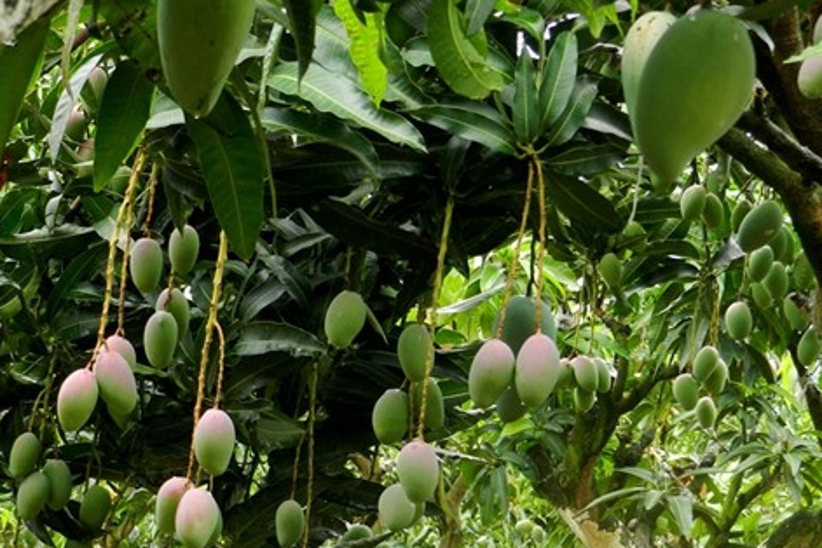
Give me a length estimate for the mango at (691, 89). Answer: 12 cm.
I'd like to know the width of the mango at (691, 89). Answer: 7 cm.
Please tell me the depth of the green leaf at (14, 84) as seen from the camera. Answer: 140 cm.
